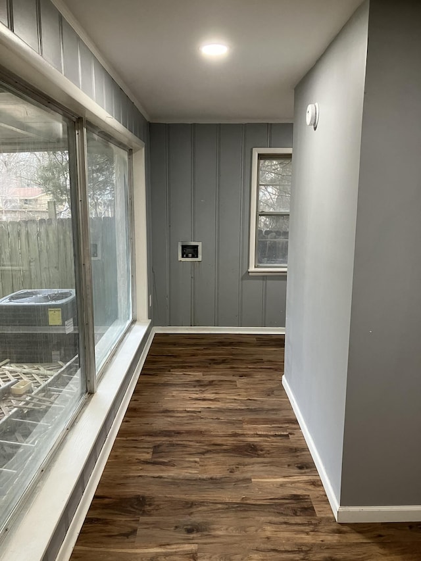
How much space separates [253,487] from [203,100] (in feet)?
9.56

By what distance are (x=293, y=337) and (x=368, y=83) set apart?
5.90ft

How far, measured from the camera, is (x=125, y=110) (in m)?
3.12

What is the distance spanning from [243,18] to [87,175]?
4.02 ft

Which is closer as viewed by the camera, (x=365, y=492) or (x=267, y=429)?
(x=365, y=492)

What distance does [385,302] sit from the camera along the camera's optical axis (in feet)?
5.80

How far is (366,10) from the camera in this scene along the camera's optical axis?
1628 millimetres

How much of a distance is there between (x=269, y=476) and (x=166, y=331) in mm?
2666

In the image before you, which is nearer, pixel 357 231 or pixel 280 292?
pixel 357 231

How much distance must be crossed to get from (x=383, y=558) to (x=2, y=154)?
221cm

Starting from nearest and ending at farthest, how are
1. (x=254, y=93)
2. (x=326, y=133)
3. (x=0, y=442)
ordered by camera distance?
(x=0, y=442), (x=326, y=133), (x=254, y=93)

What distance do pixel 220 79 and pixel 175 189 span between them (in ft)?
5.64

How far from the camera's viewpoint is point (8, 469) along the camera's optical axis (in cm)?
155

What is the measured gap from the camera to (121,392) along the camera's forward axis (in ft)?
9.46

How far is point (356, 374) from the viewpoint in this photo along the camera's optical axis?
5.98ft

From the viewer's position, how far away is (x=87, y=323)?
2467 mm

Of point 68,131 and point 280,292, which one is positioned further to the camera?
point 280,292

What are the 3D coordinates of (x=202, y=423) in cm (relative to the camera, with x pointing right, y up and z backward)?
(-6, -97, -281)

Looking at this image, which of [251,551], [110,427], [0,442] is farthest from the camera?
[110,427]

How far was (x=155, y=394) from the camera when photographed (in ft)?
10.6

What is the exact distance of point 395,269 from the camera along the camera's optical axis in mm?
1744

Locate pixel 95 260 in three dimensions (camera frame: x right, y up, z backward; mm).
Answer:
(-764, 135, -2752)

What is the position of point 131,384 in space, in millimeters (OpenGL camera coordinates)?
(-624, -825, -3301)
